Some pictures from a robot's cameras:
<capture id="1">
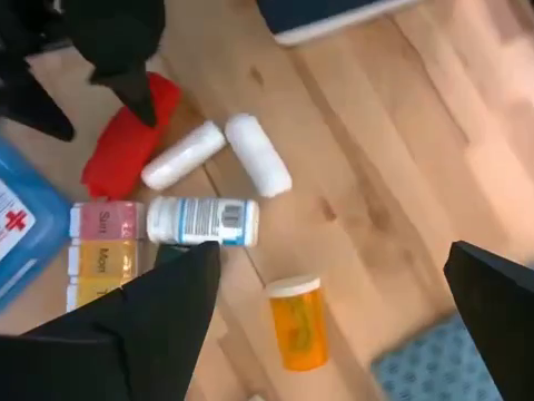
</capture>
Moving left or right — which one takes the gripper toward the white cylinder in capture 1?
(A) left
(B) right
A

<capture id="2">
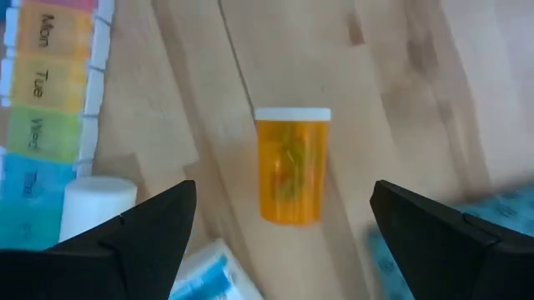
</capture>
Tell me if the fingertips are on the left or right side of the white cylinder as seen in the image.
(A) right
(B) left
A

